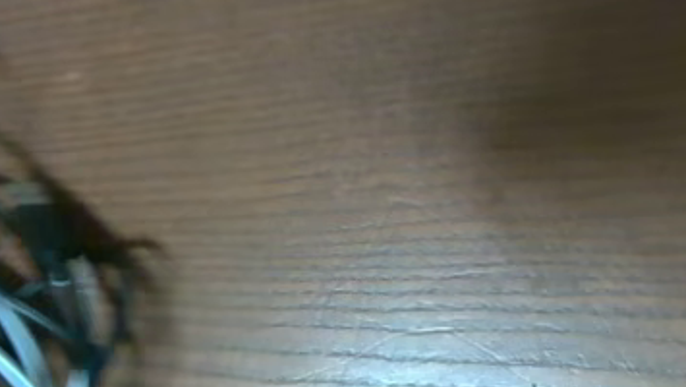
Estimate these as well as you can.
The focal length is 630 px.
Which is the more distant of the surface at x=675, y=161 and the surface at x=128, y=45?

The surface at x=128, y=45

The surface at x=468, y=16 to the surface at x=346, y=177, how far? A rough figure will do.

2 inches

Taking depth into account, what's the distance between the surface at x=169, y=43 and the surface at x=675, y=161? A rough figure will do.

6 inches

